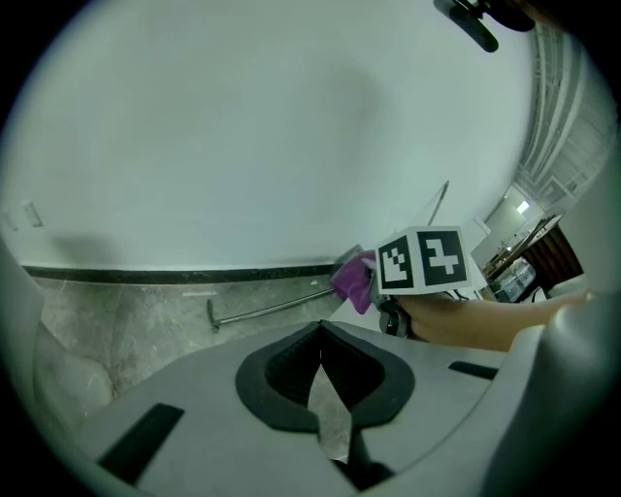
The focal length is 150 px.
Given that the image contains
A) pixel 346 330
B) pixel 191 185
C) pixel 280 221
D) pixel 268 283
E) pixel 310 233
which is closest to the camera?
pixel 346 330

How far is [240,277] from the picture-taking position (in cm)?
57.6

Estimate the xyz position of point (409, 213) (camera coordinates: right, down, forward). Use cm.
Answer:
(53.4, -20.1, 72.0)

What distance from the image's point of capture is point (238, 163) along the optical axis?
0.287 meters

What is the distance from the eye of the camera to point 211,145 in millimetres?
232

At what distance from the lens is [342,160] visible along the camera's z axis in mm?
379

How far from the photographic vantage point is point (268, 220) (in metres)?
0.441

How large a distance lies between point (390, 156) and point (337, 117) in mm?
242

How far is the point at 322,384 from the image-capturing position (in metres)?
0.437

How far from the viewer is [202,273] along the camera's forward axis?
18.53 inches

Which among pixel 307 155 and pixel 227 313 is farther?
pixel 227 313

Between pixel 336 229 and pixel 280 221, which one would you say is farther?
pixel 336 229

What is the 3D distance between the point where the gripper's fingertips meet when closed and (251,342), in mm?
57

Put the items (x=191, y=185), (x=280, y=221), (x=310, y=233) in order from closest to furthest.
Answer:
1. (x=191, y=185)
2. (x=280, y=221)
3. (x=310, y=233)

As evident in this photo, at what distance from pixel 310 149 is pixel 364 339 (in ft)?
1.299

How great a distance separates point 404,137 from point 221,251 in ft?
2.381

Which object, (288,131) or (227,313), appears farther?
(227,313)

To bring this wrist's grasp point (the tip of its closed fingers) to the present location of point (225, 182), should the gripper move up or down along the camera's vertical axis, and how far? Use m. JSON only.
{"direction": "up", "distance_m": 0.216}

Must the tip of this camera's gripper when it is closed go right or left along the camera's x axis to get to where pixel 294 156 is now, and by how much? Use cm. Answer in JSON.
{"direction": "left", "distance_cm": 5.7}

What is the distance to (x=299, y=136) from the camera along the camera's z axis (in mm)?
293

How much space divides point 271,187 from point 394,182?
1.530ft

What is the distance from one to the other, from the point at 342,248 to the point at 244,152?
22.67 inches

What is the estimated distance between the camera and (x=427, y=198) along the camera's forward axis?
68.0 cm

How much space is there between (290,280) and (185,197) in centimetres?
56.2

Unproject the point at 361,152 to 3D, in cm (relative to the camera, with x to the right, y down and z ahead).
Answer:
(14.0, -28.6, 37.8)

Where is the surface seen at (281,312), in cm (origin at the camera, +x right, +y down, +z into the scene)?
(-13.8, 27.0, 59.0)

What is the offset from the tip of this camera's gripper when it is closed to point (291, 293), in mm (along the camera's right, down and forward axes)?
(-115, 159, 564)
